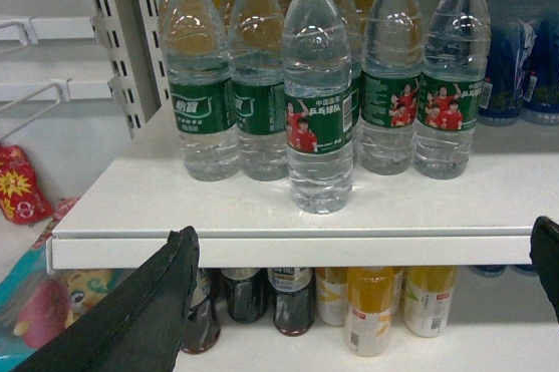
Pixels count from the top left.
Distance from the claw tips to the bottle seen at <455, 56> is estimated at 0.320 m.
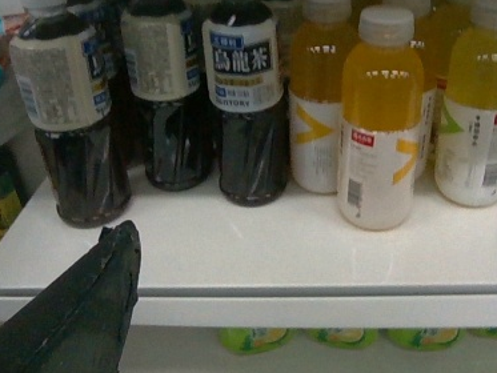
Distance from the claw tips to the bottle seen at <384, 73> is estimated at 0.301 m.
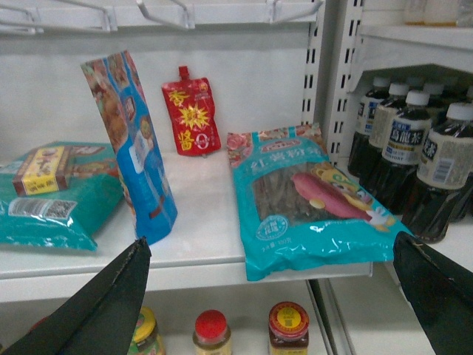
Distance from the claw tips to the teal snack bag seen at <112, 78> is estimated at 0.283 m.
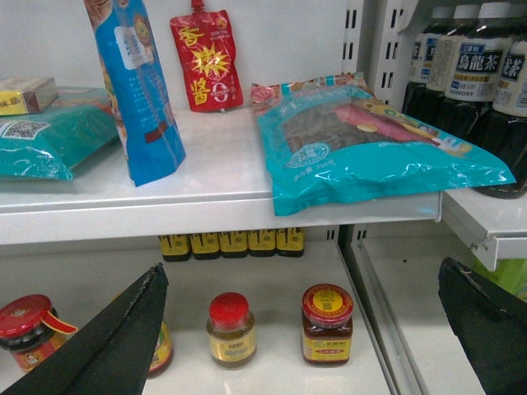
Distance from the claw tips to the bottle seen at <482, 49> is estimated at 0.430 m.
